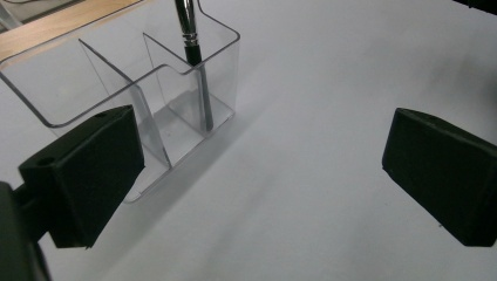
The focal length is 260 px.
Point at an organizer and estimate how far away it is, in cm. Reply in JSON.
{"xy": [138, 64], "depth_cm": 19.8}
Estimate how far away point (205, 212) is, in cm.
19.5
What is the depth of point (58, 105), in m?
0.16
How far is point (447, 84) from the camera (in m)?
0.29
